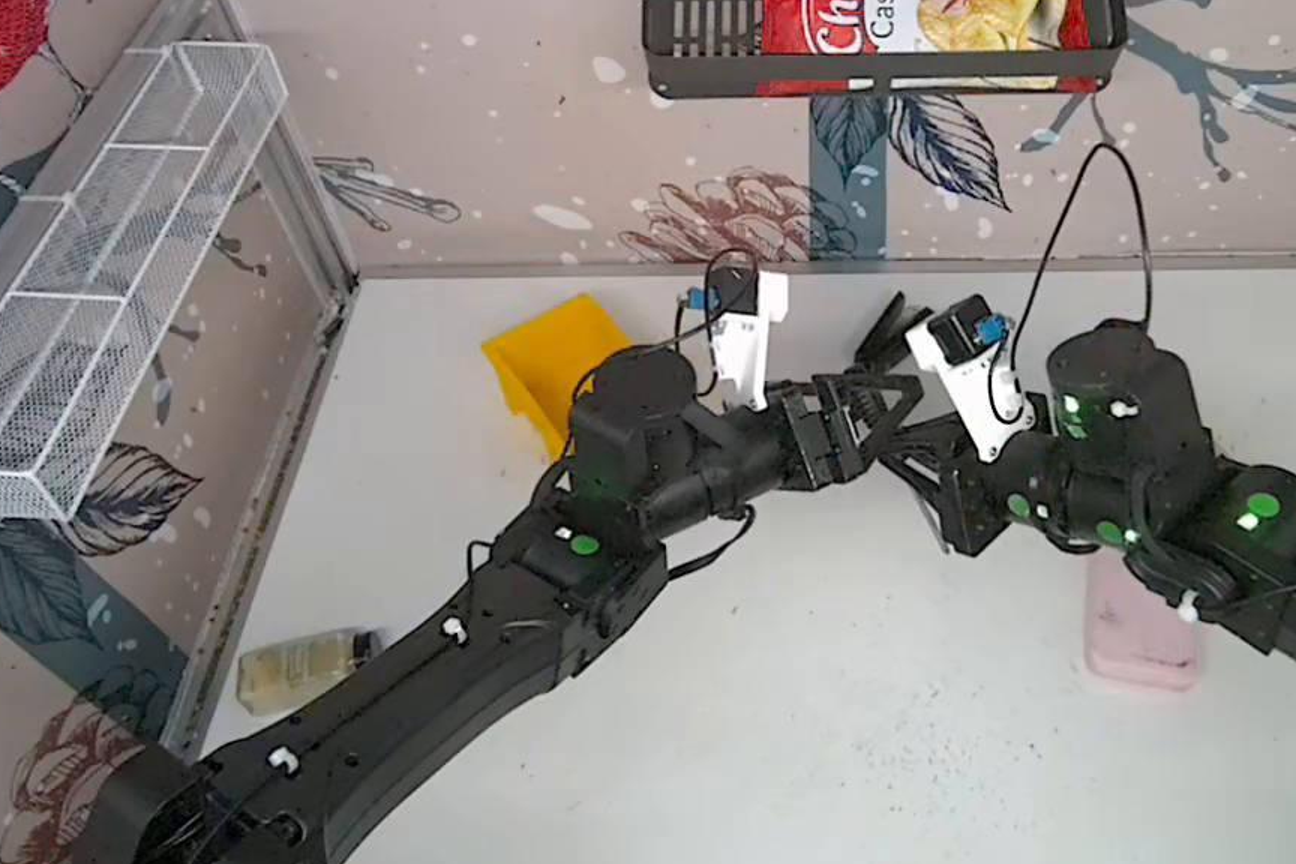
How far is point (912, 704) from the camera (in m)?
0.909
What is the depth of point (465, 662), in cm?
52.0
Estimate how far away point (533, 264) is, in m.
1.273
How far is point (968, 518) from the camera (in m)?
0.648
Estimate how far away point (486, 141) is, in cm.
114.4
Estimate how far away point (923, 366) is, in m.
0.659
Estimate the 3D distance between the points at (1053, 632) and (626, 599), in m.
0.488
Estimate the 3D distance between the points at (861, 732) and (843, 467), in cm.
34.0
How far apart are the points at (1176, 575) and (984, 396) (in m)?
0.140
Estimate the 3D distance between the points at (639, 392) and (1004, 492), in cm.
22.3
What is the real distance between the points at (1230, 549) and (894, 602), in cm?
47.6
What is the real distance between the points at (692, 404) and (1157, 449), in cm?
24.4
